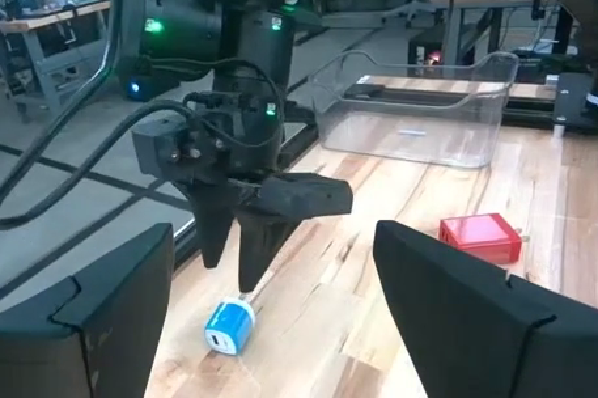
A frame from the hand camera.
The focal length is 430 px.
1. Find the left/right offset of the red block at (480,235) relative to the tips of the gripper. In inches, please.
right 8.4 inches
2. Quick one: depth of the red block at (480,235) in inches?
15.4 inches
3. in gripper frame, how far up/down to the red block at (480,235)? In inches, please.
down 5.4 inches
